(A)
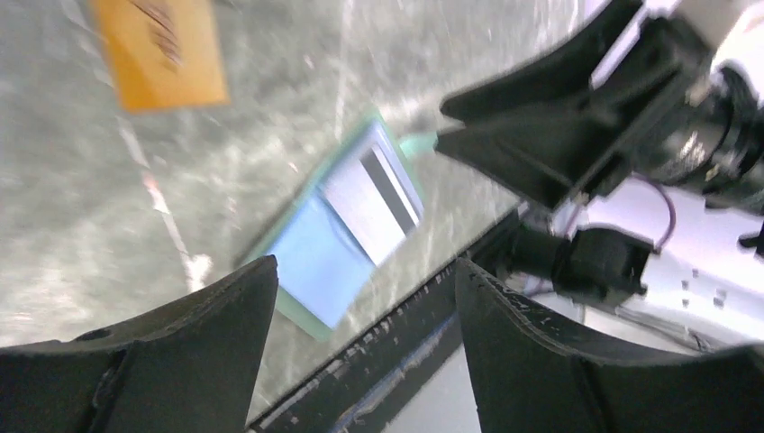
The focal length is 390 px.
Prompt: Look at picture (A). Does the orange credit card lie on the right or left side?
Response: Left.

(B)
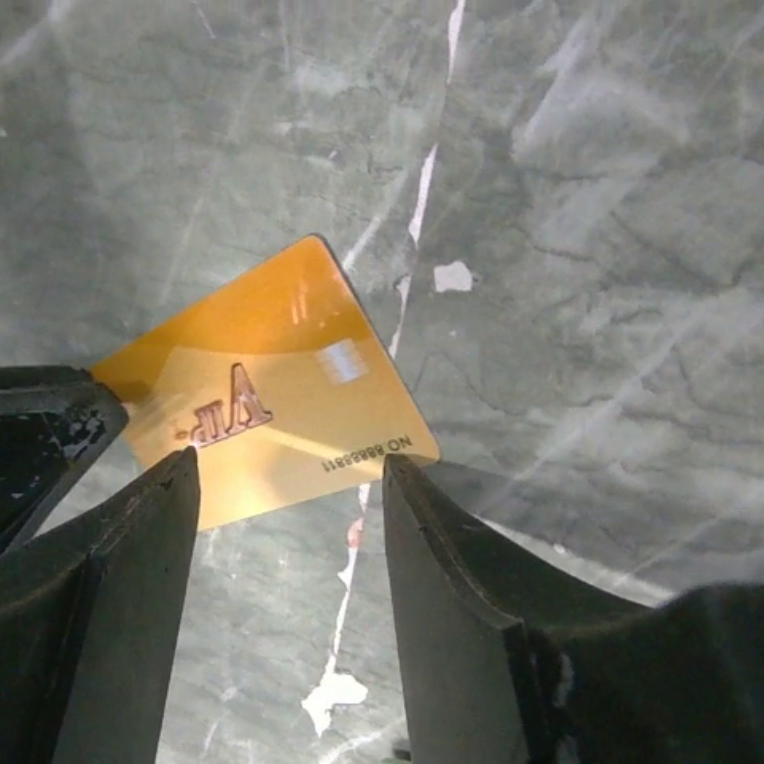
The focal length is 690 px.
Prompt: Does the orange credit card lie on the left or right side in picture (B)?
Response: Left.

